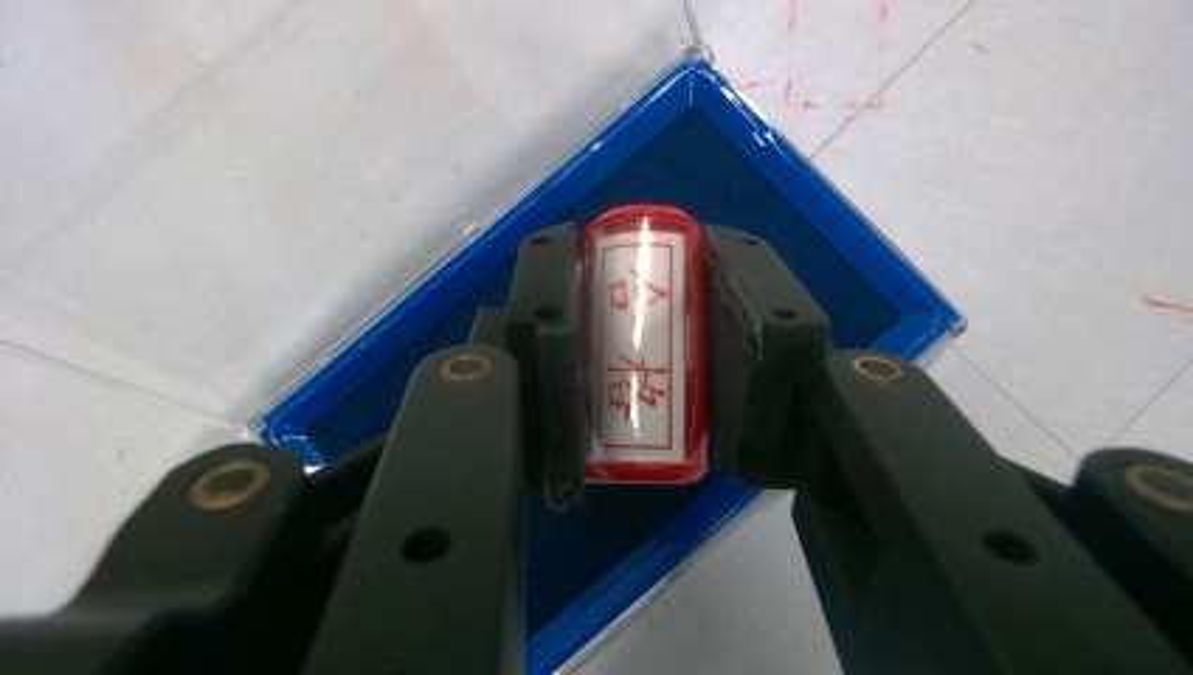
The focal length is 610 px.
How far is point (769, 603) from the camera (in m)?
0.137
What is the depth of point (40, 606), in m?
0.154
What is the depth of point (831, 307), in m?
0.130
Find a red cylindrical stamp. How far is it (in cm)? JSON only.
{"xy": [642, 240], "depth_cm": 10.4}
